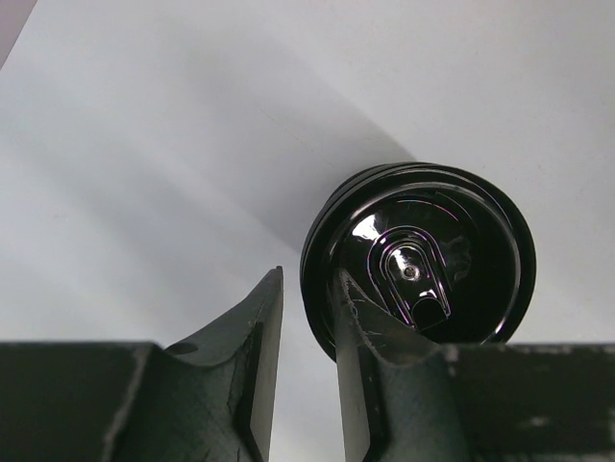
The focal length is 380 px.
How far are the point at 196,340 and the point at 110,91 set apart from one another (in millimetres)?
219

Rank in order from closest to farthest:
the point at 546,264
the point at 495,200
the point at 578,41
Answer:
the point at 495,200, the point at 578,41, the point at 546,264

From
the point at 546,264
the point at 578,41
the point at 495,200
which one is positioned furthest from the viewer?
the point at 546,264

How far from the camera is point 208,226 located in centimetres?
25.1

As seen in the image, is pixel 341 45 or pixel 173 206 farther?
pixel 173 206

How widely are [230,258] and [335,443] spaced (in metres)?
0.16

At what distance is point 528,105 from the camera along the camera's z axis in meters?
0.21

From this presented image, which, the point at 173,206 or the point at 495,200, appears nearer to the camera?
the point at 495,200

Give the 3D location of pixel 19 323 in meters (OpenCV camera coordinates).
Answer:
(-0.221, 0.068, 0.282)

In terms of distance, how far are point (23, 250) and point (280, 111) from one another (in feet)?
0.69

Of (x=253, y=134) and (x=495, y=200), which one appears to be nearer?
(x=495, y=200)

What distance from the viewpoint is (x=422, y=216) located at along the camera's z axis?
0.521ft

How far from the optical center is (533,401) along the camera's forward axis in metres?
0.03

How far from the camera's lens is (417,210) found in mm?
158

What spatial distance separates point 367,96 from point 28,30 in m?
0.22

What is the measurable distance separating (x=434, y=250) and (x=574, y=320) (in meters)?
0.15

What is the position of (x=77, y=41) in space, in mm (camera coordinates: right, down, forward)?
(-146, -120, 232)

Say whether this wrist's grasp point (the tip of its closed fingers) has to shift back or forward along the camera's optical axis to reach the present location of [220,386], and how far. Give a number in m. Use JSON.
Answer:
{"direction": "back", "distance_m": 0.100}

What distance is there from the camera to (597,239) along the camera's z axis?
22.8 centimetres

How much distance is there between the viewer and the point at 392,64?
21.7 cm

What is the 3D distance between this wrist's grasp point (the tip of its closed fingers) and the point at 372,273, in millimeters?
33

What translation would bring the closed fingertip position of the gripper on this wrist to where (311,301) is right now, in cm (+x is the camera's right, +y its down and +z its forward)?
(0.2, 1.0, 0.4)

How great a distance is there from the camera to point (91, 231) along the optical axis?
0.26 m

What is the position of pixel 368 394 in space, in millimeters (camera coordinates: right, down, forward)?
(9, 26, 61)

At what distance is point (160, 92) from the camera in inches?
9.21

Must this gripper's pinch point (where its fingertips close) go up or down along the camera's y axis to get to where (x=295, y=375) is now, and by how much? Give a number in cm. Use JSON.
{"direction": "down", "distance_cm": 8.4}

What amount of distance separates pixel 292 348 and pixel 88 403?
244mm
